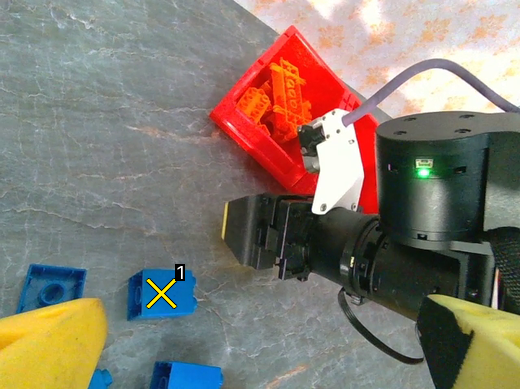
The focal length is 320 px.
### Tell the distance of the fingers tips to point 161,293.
approx. 15.1 centimeters

